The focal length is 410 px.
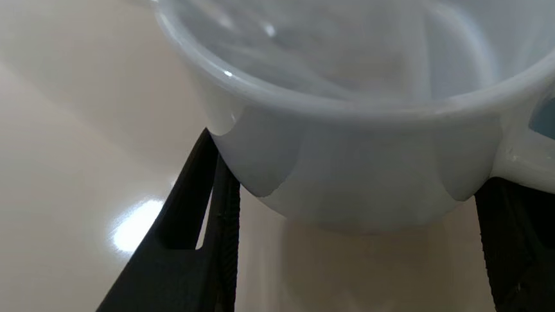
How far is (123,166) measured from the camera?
18.8cm

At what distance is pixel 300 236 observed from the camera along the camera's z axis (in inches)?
6.31

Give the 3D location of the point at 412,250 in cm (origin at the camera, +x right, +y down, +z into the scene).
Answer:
(5.0, 3.5, 15.1)

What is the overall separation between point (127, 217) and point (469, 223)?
5.25 inches

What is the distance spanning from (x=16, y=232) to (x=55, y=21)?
0.125 metres

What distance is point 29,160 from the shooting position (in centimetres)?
19.6

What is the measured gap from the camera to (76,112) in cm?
20.7

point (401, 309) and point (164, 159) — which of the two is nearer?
point (401, 309)

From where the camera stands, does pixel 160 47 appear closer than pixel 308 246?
No

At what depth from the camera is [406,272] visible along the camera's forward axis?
148mm

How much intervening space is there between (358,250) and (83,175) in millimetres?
120

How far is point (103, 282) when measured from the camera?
16.2 centimetres

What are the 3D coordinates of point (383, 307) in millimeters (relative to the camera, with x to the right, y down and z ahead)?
(37, 52, 143)

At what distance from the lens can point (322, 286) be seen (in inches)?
5.91

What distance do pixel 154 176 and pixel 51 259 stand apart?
48 mm

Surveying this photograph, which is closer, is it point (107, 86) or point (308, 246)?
point (308, 246)

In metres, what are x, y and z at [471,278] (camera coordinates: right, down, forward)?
(0.068, 0.043, 0.143)

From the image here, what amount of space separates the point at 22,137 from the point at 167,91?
0.221 ft

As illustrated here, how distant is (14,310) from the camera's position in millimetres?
162

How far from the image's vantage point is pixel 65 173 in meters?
0.190
